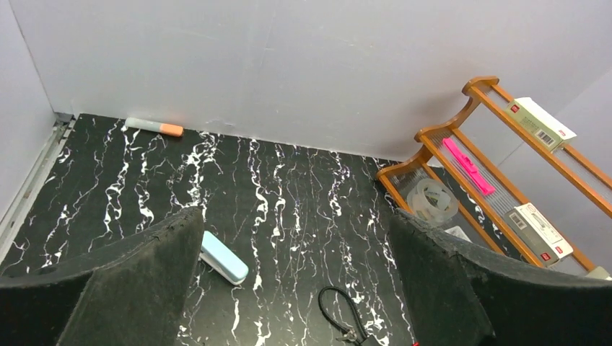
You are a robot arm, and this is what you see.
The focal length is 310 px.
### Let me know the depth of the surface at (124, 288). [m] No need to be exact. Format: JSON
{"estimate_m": 0.08}

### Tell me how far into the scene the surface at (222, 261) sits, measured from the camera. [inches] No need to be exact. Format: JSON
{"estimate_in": 20}

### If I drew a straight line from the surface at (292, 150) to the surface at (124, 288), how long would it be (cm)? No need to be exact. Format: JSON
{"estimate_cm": 71}

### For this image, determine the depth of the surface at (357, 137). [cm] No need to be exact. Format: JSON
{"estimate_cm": 81}

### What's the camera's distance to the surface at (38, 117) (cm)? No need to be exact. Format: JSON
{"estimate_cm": 60}

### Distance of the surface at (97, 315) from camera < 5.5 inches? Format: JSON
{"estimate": true}

